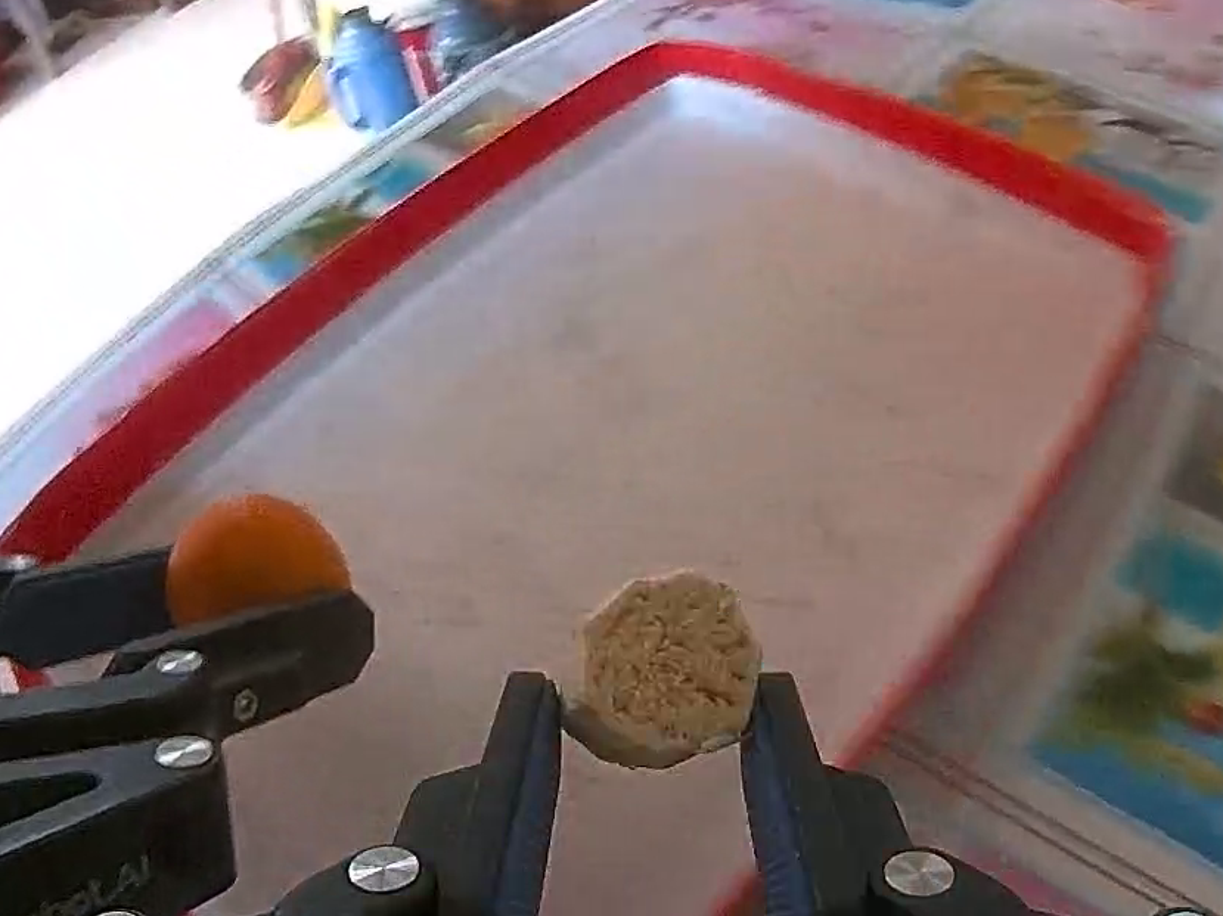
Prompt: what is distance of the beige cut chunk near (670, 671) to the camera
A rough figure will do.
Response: I'd say 11 cm.

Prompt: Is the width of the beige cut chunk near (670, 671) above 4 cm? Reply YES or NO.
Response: NO

